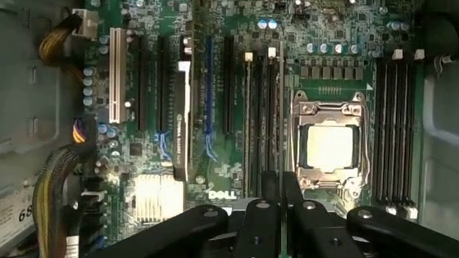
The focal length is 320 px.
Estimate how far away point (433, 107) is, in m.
0.299
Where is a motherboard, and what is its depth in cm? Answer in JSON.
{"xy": [214, 90], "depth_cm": 30.5}
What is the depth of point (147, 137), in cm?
30.5
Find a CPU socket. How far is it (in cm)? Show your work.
Position in the image: (330, 133)
Endpoints: (330, 101), (330, 187)
Size in the image = 187 - 101 = 86 px
Real size ≈ 8.2 cm
Depth = focal length · real size / size in the image = 320 · 8.2 / 86 = 30.5 cm
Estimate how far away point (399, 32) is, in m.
0.307
